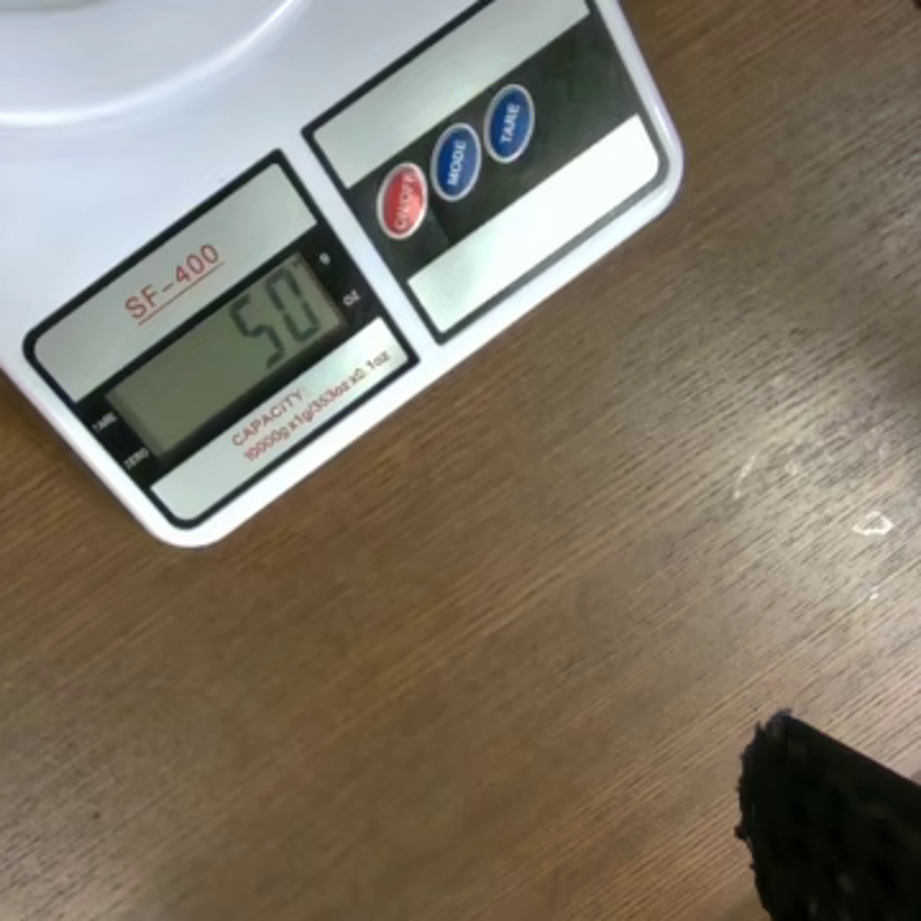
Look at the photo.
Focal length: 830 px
Tell me the horizontal and vertical moves to align the end effector with the scale @ (234, 203).
left: 2.8 cm, up: 4.5 cm
